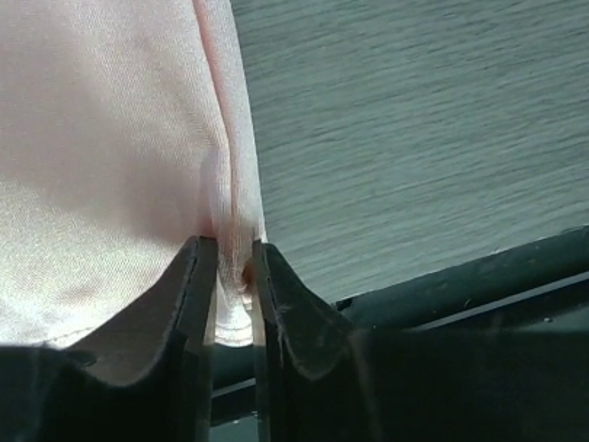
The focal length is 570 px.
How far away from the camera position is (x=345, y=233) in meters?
0.180

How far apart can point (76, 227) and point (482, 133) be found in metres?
0.121

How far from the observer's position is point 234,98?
14.2cm

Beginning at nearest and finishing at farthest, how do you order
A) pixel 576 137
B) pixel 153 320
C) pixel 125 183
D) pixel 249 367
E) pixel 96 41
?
pixel 153 320 → pixel 96 41 → pixel 125 183 → pixel 576 137 → pixel 249 367

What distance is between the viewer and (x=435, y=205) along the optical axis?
186mm

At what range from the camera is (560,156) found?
0.633 ft

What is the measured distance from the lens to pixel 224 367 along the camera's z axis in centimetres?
20.8

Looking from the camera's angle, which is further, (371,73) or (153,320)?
(371,73)

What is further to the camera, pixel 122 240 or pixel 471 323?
pixel 471 323

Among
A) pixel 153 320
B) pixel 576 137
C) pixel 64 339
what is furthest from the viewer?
pixel 576 137

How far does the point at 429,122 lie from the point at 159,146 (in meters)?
0.078

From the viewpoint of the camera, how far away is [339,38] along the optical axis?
0.473 feet

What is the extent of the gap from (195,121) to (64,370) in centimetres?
11.0

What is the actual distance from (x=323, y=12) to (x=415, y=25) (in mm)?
26

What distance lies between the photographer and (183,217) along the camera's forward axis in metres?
0.156

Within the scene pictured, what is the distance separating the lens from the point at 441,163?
0.178 m

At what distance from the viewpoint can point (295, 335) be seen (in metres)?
0.087

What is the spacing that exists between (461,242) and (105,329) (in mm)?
141

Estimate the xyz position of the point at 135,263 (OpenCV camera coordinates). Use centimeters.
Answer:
(-4.5, 1.2, 15.9)

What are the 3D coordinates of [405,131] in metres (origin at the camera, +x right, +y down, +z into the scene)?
(0.032, -0.026, 0.167)

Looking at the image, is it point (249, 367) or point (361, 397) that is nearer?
point (361, 397)

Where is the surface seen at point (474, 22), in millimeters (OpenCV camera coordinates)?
(48, -54, 155)
